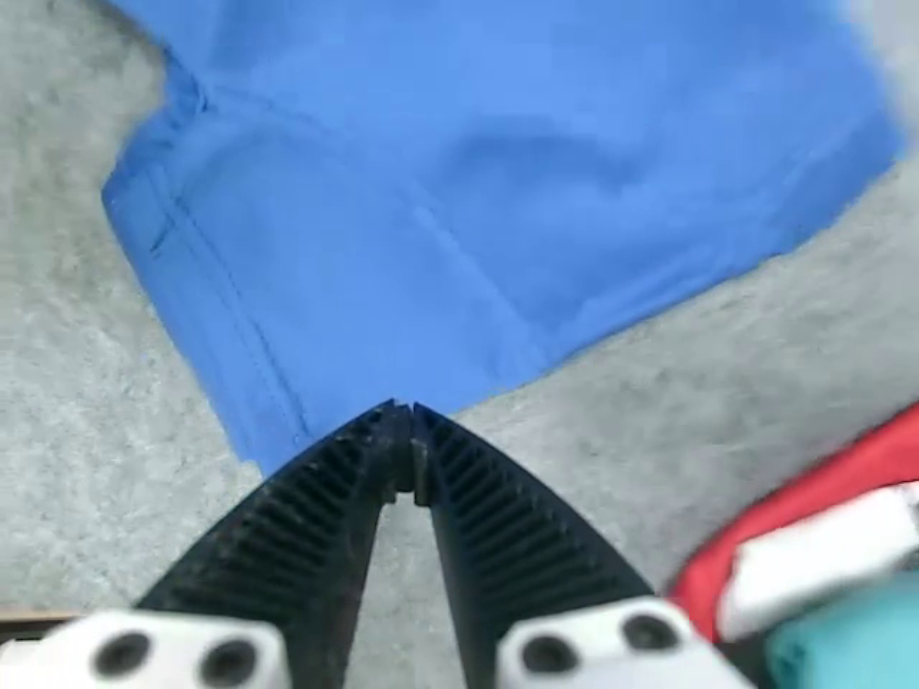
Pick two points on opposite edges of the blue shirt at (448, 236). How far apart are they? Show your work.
Real size ≈ 22.0 cm
Edge pixels: (117, 236), (810, 236)
Size in the image = 810 - 117 = 693 px
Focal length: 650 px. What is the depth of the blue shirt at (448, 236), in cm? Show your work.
Depth = focal length × real size / size in the image = 650 × 22.0 / 693 = 20.6 cm
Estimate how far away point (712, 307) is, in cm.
22.0
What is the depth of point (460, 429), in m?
0.12
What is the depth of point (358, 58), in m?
0.19
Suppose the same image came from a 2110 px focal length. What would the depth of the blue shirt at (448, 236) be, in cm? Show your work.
Depth = focal length × real size / size in the image = 2110 × 22.0 / 693 = 67.0 cm
